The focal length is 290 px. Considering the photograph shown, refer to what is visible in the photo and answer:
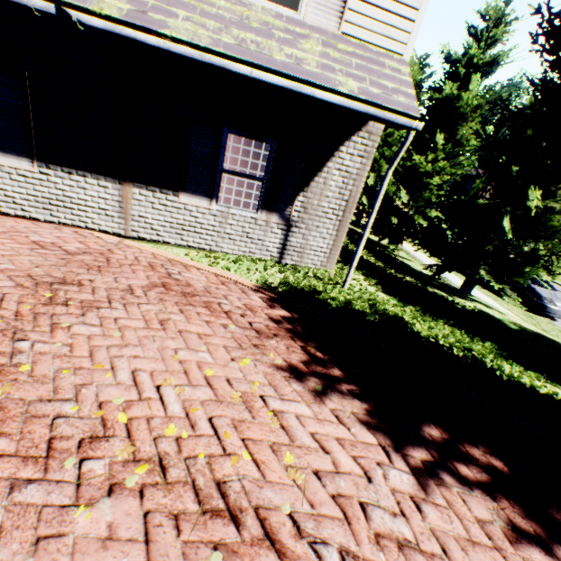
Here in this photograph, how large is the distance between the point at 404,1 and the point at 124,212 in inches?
256

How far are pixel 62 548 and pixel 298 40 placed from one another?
6410mm

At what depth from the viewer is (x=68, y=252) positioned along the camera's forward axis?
5.08m

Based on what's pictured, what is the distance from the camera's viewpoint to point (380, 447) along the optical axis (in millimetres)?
2766

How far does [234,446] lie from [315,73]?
5.07 m

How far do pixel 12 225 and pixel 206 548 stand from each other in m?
6.60

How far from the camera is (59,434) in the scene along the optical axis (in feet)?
7.47

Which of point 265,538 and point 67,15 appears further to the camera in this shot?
point 67,15

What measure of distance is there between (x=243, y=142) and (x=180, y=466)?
919 cm

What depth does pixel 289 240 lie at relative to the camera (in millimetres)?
6740

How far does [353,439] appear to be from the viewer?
2781mm

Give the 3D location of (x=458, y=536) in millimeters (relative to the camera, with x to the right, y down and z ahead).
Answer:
(1376, 1976, 2233)

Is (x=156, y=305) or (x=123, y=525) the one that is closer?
(x=123, y=525)

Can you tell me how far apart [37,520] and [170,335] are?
2.01m

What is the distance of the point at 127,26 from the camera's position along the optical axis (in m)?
3.81

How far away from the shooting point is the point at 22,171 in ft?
17.9

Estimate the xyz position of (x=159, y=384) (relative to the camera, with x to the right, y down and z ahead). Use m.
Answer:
(-1.22, 1.05, 2.90)

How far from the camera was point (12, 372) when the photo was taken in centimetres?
270

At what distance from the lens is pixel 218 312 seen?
14.2 feet

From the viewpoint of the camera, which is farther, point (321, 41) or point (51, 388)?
point (321, 41)

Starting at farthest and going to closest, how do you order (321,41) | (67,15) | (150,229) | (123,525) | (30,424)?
(150,229), (321,41), (67,15), (30,424), (123,525)

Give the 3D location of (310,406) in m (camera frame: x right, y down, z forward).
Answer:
(0.32, 1.33, 3.05)

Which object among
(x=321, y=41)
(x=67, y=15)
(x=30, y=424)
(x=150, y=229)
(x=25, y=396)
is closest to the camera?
(x=30, y=424)
